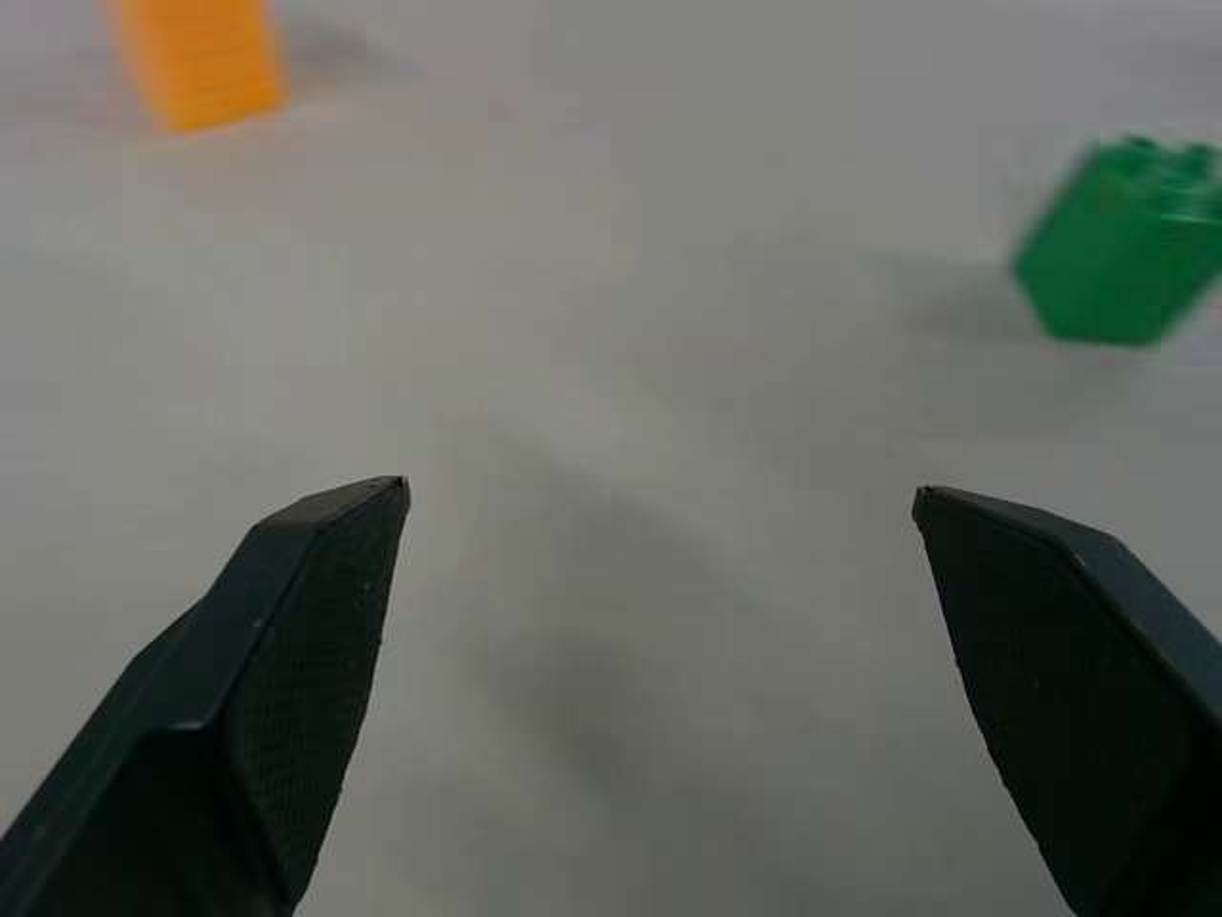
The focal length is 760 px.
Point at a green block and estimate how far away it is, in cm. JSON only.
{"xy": [1121, 243], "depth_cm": 17.7}
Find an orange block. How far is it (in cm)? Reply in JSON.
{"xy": [197, 63], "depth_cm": 20.4}
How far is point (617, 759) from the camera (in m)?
0.106
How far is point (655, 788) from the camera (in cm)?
10.3
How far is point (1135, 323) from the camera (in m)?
0.189
